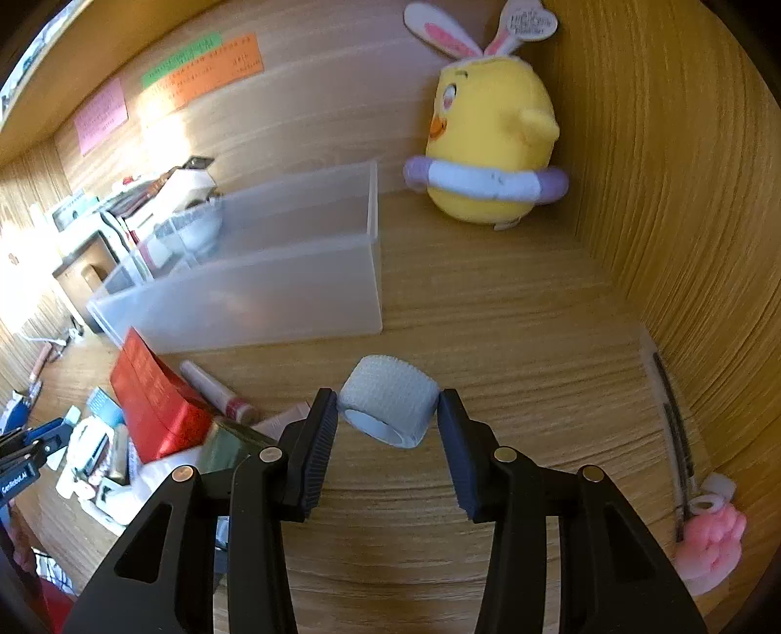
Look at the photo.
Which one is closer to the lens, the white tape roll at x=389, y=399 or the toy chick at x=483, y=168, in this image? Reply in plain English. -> For the white tape roll at x=389, y=399 versus the toy chick at x=483, y=168, closer to the camera is the white tape roll.
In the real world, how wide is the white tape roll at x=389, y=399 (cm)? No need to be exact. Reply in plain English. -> Edge to edge, the white tape roll at x=389, y=399 spans 4 centimetres.
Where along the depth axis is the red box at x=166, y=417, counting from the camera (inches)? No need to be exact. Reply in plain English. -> The distance between the lens and the red box at x=166, y=417 is 5 inches.
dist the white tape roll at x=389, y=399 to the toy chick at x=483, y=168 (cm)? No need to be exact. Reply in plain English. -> The straight-line distance between the white tape roll at x=389, y=399 and the toy chick at x=483, y=168 is 19 centimetres.
